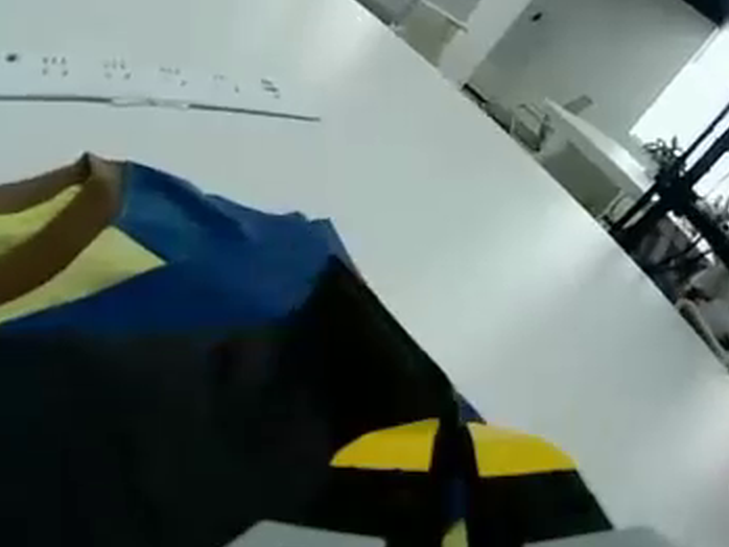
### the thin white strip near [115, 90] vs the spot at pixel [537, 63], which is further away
spot at pixel [537, 63]

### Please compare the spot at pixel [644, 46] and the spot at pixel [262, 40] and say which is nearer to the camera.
spot at pixel [262, 40]

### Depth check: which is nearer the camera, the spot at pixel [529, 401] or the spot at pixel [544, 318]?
spot at pixel [529, 401]

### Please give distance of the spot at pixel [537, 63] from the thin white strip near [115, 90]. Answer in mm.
5026

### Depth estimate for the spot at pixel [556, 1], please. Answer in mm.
3940

